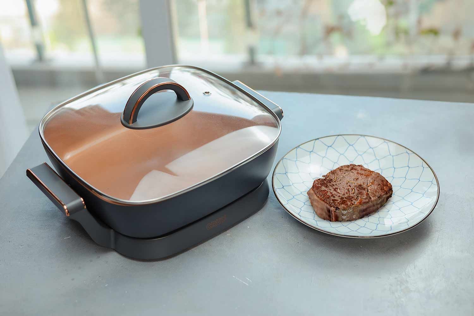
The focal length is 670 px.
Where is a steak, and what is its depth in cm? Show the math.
Position in the image: (349, 193)
Edges: (310, 200), (390, 185)
Apparent size = sqrt((390 - 310)^2 + (200 - 185)^2) = 81 px
True size: about 11.9 cm
Depth = focal length * true size / apparent size = 670 * 11.9 / 81 = 98.4 cm
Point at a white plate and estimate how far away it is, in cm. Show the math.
Position in the image: (371, 157)
Edges: (273, 173), (438, 192)
Apparent size = sqrt((438 - 273)^2 + (192 - 173)^2) = 166 px
True size: about 25.8 cm
Depth = focal length * true size / apparent size = 670 * 25.8 / 166 = 104.1 cm
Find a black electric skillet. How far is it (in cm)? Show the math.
Position in the image: (159, 158)
Edges: (32, 179), (276, 139)
Apparent size = sqrt((276 - 32)^2 + (179 - 139)^2) = 247 px
True size: about 34.3 cm
Depth = focal length * true size / apparent size = 670 * 34.3 / 247 = 93.0 cm
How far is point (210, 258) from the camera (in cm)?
95.1
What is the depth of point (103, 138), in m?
0.921
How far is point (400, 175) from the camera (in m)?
1.052
